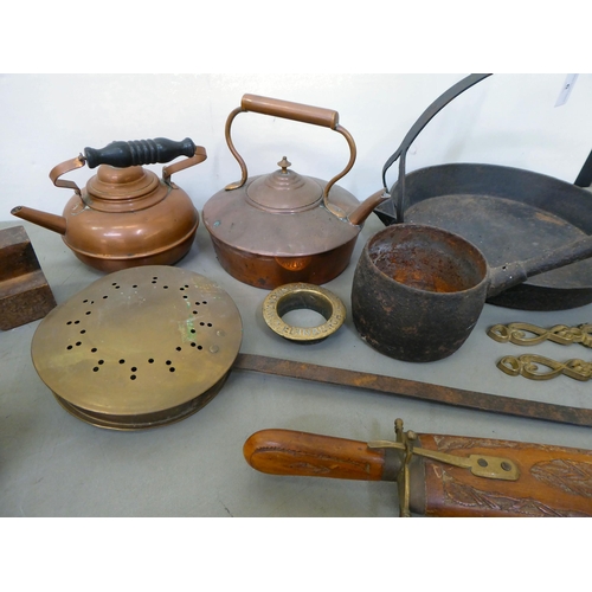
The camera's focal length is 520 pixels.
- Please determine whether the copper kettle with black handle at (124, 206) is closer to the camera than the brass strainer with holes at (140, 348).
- no
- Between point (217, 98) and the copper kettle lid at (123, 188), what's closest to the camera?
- the copper kettle lid at (123, 188)
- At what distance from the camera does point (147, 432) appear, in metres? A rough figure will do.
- 0.63 metres
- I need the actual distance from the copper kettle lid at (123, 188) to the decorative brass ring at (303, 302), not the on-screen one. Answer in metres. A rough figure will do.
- 0.32 metres
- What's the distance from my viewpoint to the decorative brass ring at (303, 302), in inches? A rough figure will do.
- 31 inches
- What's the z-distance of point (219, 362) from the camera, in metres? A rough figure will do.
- 0.63 metres
